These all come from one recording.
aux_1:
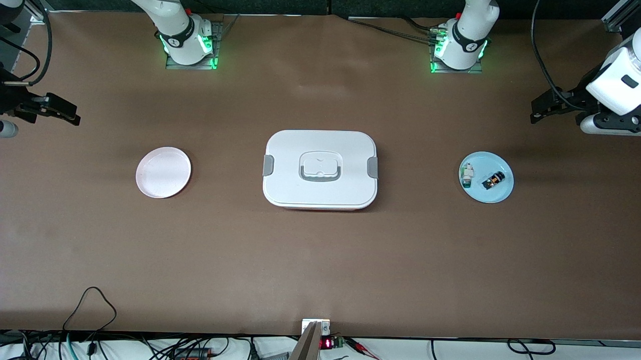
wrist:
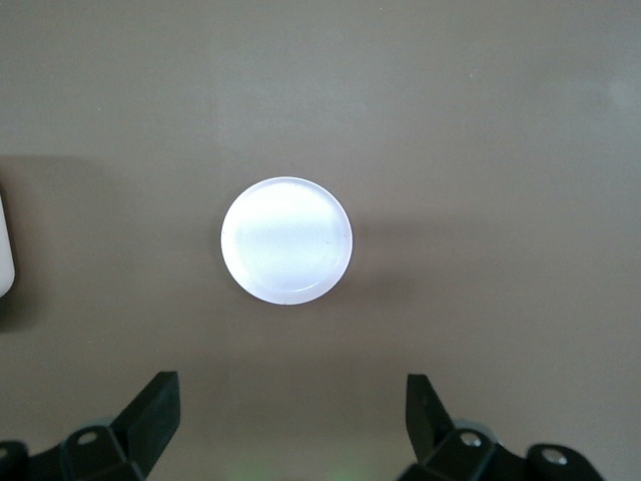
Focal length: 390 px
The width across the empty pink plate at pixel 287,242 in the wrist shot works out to 0.185 m.
